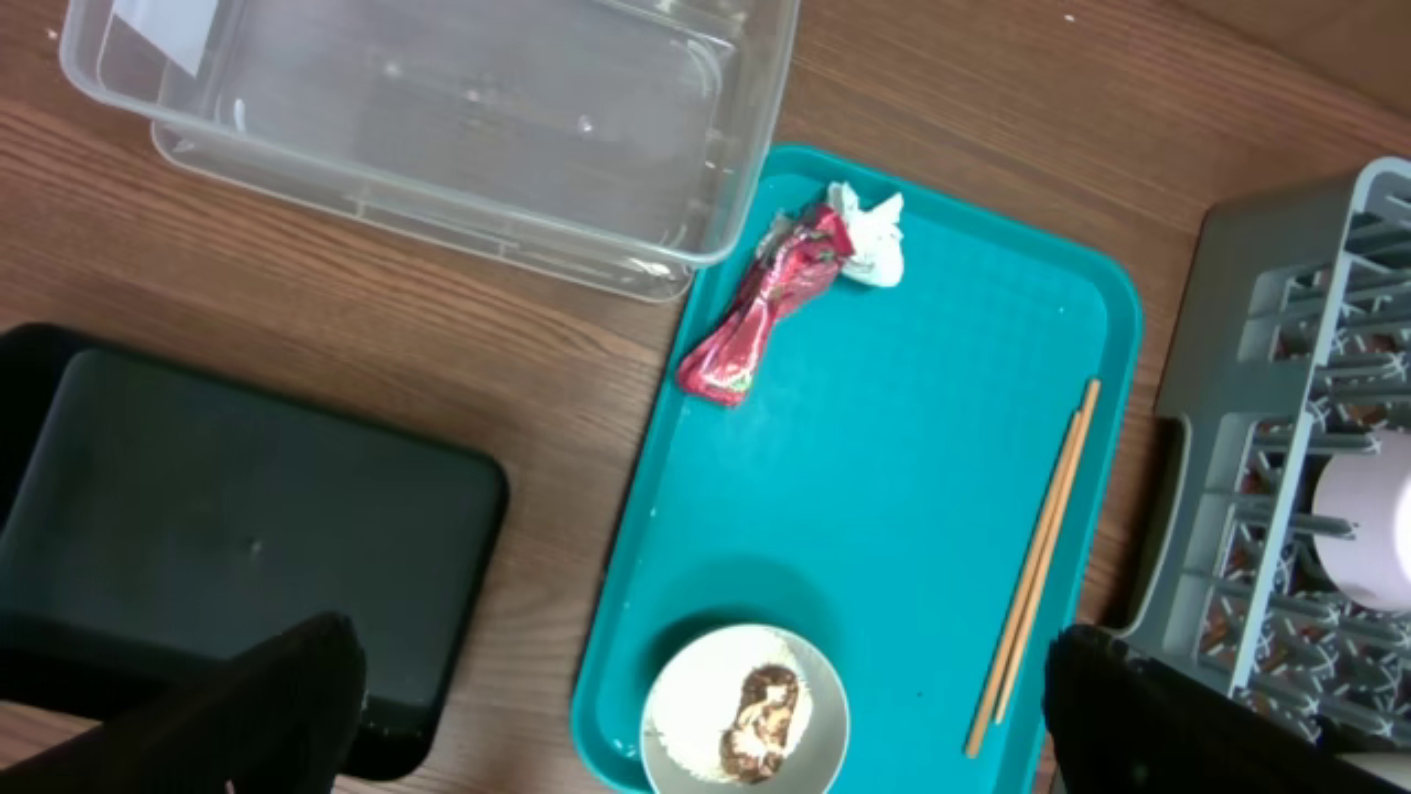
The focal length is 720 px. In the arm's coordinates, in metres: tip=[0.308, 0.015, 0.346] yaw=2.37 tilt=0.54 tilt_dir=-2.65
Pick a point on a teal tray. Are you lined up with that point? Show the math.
Teal tray: at (830, 517)
Going straight down, the gripper lands at: (602, 484)
Error right in the picture: about 0.145 m
Error up in the picture: about -0.022 m
Picture right, in the arm's axes = (cos(yaw), sin(yaw)) = (cos(2.37), sin(2.37)) = (-0.717, 0.697)
Picture up, in the arm's axes = (-sin(yaw), cos(yaw)) = (-0.697, -0.717)
Move = error right * picture right + error up * picture up = 0.145 * (-0.717, 0.697) + (-0.022) * (-0.697, -0.717) = (-0.089, 0.117) m
Goal = tip + move = (0.308, 0.015) + (-0.089, 0.117) = (0.219, 0.132) m
Length of the move = sqrt((-0.089)^2 + 0.117^2) = 0.147 m
Lined up (within 0.02 m)? 0.147 >= 0.02, so no
